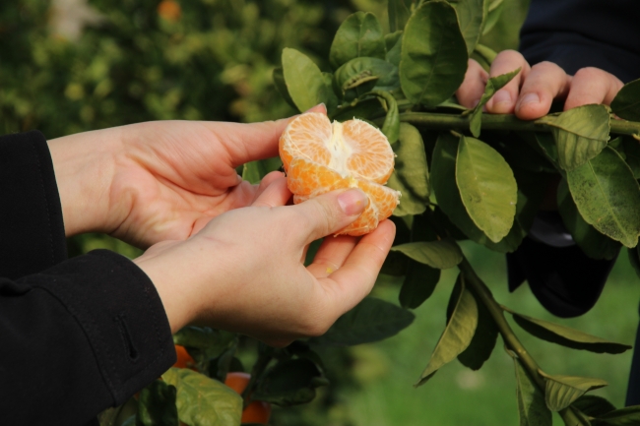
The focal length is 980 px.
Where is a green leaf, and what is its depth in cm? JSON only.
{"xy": [566, 335], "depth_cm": 59.9}
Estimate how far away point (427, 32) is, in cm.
60.2
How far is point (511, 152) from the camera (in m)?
0.652
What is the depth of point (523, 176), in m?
0.660
